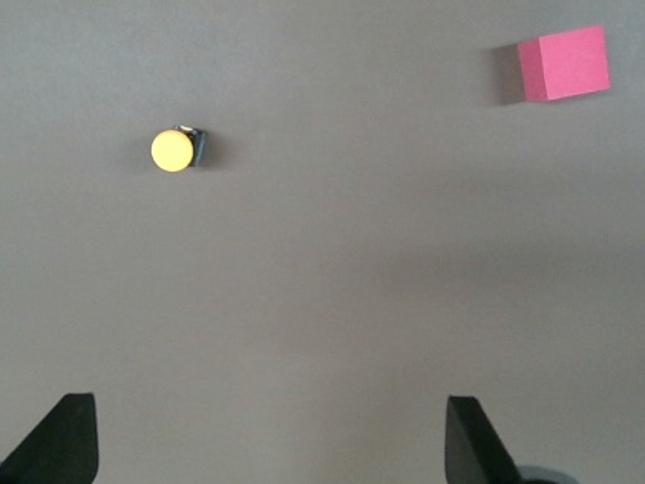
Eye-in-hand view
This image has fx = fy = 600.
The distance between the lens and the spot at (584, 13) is 0.59m.
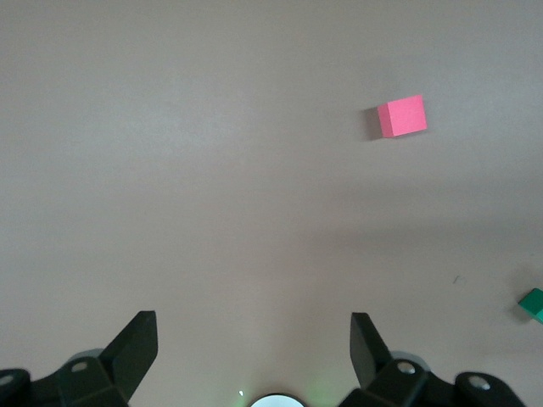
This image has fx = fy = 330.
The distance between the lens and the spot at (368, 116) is 0.62m.
